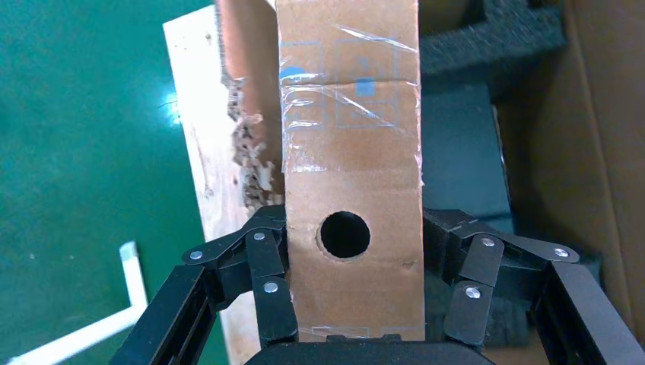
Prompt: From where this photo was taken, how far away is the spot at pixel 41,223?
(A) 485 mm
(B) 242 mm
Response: (A)

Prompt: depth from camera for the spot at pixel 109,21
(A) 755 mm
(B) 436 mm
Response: (B)

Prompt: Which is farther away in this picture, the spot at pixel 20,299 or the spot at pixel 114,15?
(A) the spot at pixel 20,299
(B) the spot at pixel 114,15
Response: (A)

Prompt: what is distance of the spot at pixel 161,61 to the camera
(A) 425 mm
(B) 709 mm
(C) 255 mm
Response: (A)

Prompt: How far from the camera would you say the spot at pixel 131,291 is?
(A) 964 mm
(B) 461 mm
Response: (B)

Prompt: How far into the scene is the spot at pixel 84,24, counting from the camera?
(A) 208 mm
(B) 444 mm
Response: (B)

